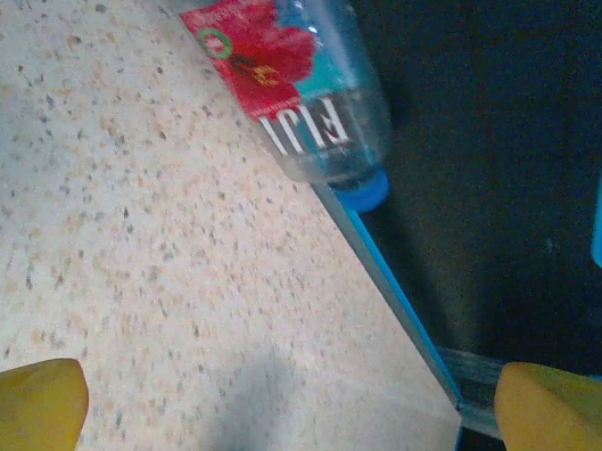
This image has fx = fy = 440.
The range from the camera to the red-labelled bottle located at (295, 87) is 16.5 centimetres.
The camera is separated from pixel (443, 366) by 59.7 centimetres.
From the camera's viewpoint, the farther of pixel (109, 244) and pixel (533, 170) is pixel (533, 170).
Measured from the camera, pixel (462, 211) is 29.5 centimetres away.
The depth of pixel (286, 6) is 14.0 centimetres.
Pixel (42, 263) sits 13.3 centimetres from the camera.
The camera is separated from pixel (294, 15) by 14.3 centimetres.
